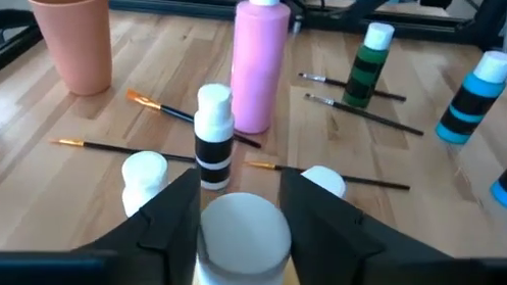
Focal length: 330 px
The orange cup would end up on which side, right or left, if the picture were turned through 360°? left
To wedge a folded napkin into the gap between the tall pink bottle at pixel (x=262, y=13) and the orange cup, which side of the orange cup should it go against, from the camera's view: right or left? right
